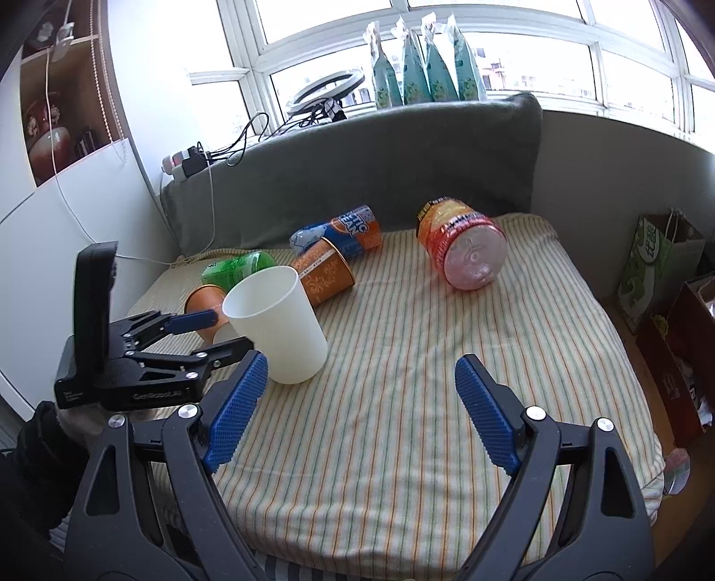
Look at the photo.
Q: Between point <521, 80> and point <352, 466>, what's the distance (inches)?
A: 53.6
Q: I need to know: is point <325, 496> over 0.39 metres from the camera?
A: no
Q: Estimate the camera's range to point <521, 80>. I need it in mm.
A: 777
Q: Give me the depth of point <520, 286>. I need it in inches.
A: 10.7
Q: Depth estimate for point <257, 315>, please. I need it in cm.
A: 19.9
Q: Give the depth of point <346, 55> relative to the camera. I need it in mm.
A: 898
